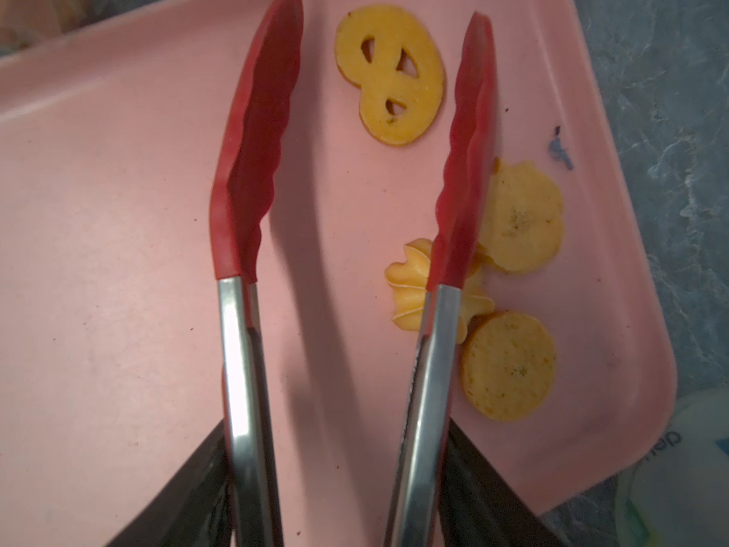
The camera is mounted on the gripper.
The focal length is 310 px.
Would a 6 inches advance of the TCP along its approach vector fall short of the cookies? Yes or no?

no

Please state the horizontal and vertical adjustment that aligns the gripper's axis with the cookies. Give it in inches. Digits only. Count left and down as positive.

(-0.8, -3.7)

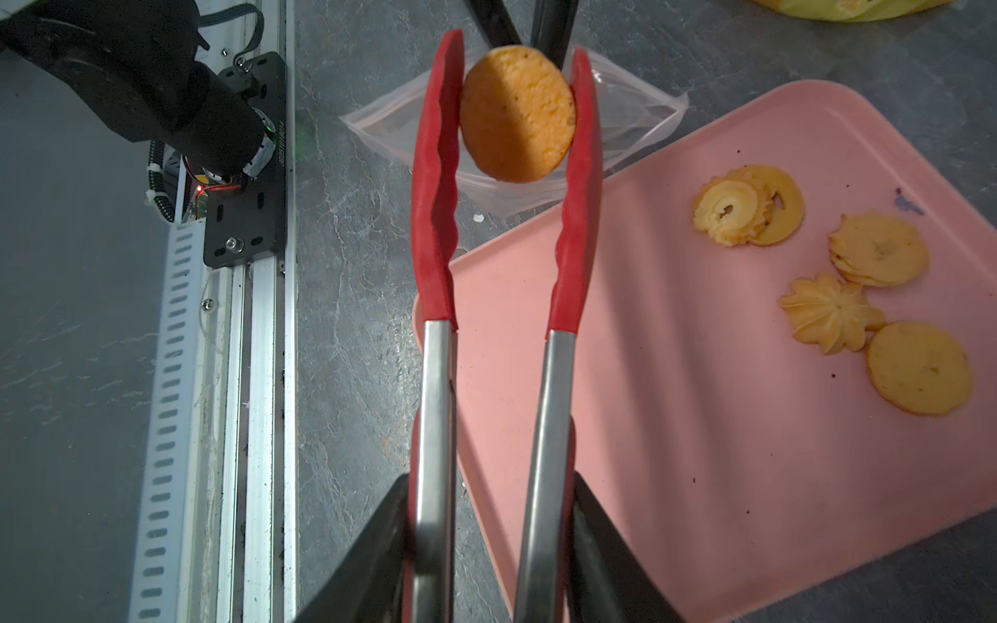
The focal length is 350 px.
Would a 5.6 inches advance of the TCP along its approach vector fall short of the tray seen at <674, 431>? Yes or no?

no

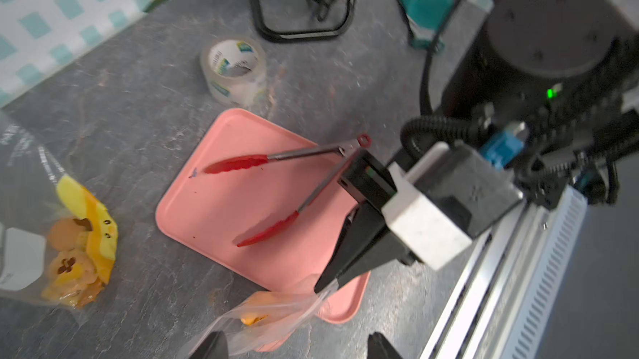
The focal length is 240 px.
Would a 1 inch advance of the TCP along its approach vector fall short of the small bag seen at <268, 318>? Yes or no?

yes

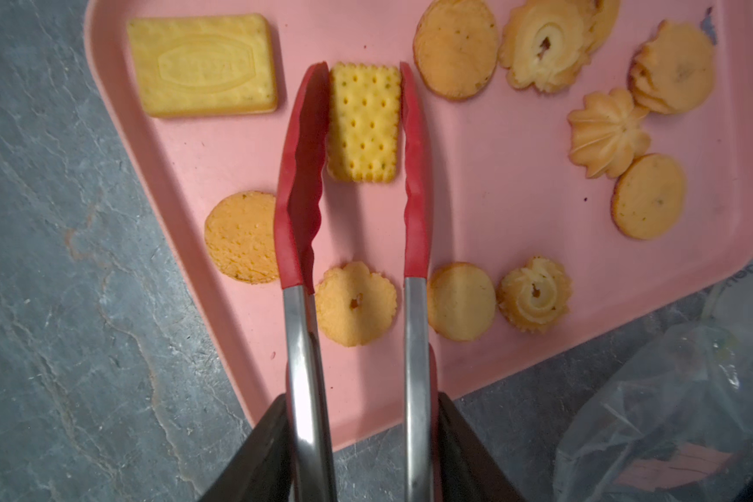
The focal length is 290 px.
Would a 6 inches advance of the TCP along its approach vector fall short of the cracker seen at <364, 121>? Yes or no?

no

